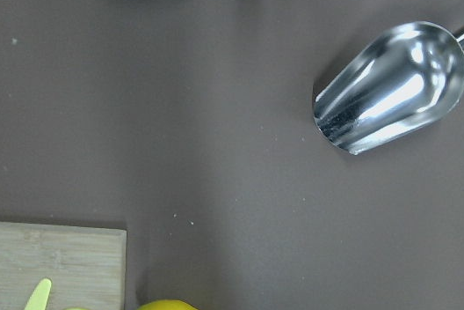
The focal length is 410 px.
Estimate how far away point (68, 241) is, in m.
0.401
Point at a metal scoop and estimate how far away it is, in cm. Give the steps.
Location: (405, 81)
Edge pixels: (420, 21), (456, 102)
Size in the image = √((456 − 420)² + (102 − 21)²) = 89 px
Actual size ≈ 8.3 cm
Distance = focal length × actual size / size in the image = 410 × 8.3 / 89 = 38.2 cm
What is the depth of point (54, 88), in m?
0.398
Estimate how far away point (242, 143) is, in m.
0.415
